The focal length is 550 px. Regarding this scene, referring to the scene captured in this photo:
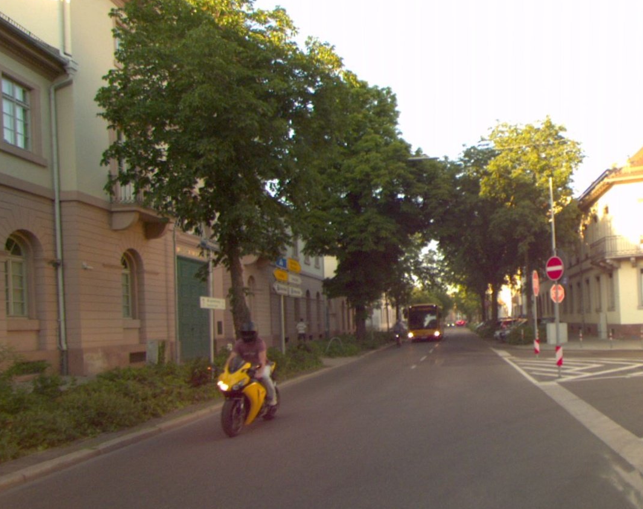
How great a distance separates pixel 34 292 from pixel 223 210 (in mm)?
6539

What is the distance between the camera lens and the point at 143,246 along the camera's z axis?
22025 millimetres

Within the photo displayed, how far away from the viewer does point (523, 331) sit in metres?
28.6

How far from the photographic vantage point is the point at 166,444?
30.0 feet

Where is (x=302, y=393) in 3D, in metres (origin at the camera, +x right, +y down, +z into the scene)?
(-0.38, 3.52, 14.18)

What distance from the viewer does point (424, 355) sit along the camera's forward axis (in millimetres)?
25418

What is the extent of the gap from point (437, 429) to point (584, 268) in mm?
29898

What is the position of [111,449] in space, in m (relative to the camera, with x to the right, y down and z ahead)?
(-2.88, 2.84, 8.68)

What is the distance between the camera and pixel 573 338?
30.9 m

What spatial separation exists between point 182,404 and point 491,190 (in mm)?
20693

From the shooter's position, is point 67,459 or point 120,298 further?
point 120,298

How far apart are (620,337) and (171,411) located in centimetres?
2287

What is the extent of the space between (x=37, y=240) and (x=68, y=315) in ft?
7.42

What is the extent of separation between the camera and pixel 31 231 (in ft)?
59.0

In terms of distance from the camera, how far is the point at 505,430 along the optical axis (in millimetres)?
7483

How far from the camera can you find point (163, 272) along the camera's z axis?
2314 cm

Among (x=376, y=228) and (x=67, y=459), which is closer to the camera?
(x=67, y=459)

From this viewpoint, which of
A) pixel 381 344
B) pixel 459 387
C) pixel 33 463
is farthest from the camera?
pixel 381 344

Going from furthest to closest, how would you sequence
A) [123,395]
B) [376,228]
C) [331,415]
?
[376,228]
[123,395]
[331,415]

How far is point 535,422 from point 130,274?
674 inches

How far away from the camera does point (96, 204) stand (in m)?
19.6

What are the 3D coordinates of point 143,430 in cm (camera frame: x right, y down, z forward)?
(-284, 298, 999)

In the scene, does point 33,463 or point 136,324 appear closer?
point 33,463
